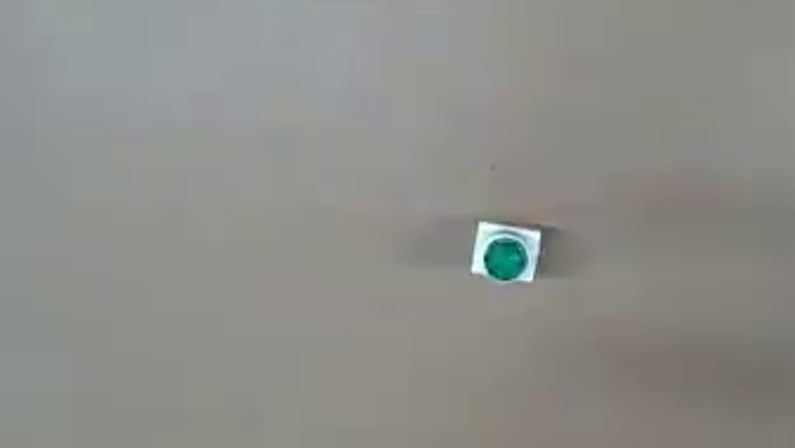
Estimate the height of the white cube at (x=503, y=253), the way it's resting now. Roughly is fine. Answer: 8 centimeters.
